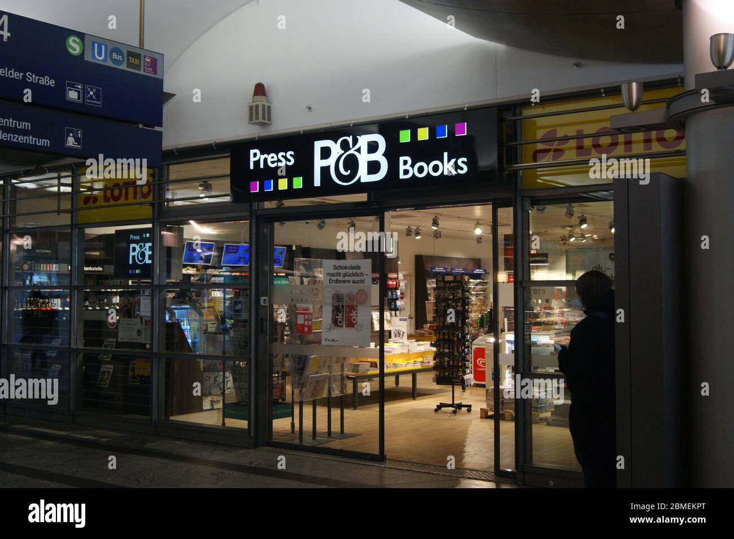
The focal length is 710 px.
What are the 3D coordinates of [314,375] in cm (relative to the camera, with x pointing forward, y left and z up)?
(715, 53, -107)

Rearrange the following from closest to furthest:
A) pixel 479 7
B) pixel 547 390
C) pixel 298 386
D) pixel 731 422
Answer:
pixel 731 422
pixel 479 7
pixel 547 390
pixel 298 386

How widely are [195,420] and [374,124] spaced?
3.78m

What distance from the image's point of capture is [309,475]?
6125mm

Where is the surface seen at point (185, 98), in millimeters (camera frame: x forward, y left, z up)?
(7891, 2013, 1897)

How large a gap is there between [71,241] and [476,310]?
26.7 ft

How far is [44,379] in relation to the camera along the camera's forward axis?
363 inches

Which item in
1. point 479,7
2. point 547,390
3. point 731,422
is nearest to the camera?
point 731,422

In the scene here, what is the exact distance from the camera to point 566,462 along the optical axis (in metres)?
5.58

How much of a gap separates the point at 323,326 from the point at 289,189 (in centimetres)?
139

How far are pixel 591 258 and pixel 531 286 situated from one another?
0.53 metres

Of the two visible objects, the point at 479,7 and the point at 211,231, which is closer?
the point at 479,7

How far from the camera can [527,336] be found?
5.79m

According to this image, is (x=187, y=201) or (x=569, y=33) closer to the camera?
(x=569, y=33)

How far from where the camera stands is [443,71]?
625cm

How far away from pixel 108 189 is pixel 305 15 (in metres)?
3.24

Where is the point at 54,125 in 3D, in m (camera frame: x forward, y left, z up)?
(5.31, 2.33, 1.08)

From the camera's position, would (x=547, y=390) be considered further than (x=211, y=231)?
No

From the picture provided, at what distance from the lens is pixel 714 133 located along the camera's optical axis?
315 centimetres

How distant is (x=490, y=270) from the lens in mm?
20516

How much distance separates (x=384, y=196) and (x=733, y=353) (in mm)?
3931

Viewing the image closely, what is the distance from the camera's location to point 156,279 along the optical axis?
8047 mm

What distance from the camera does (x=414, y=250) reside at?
18.0m
